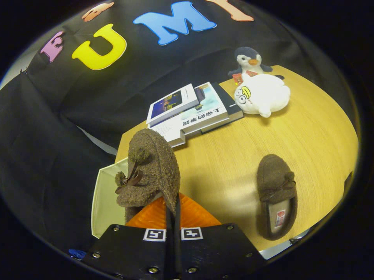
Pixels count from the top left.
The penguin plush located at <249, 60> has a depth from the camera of 313 millimeters.
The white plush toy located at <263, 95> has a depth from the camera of 305 millimeters.
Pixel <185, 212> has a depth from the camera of 96 millimeters.
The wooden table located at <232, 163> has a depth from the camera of 331 millimeters.
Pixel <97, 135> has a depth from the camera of 849 millimeters.
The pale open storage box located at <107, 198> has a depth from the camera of 300 millimeters.
